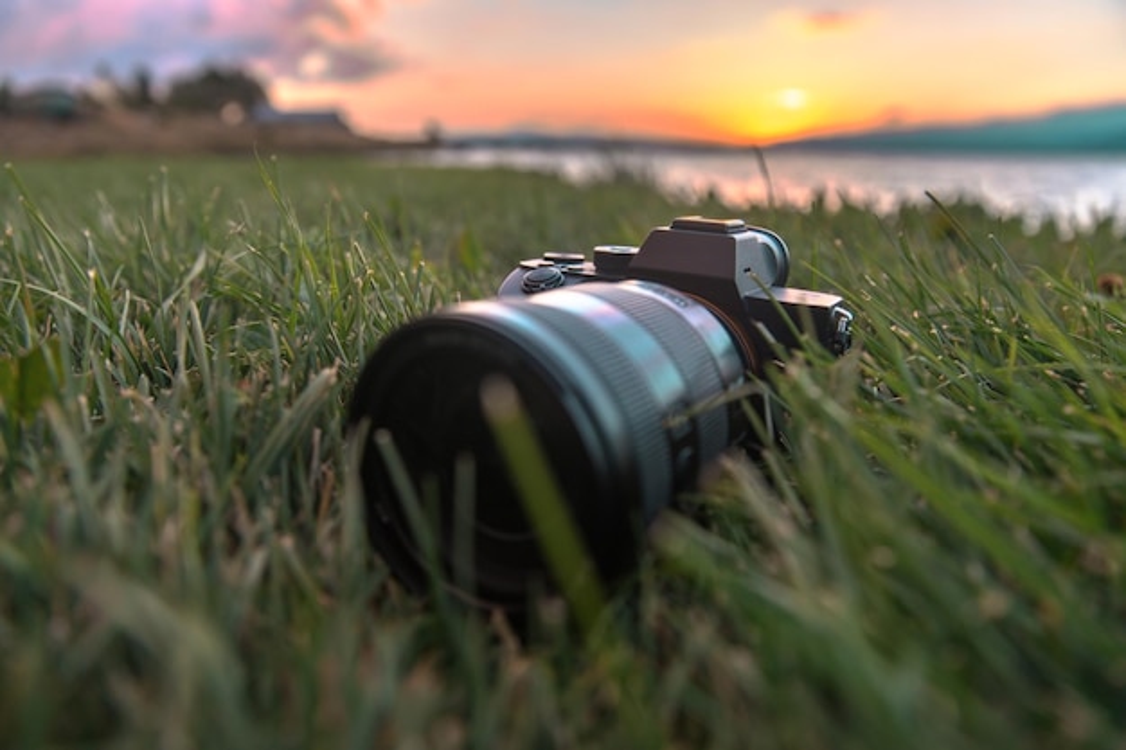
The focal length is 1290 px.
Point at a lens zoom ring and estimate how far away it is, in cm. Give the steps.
Location: (623, 394)
Opposite edges: (558, 308), (670, 499)
Span in the image = √((670 − 558)² + (499 − 308)²) = 221 px
Real span ≈ 7.1 cm
Depth = focal length × real span / span in the image = 1290 × 7.1 / 221 = 41.4 cm
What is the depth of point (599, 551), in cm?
39.6
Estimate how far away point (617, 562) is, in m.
0.40
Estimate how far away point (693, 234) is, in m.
0.54
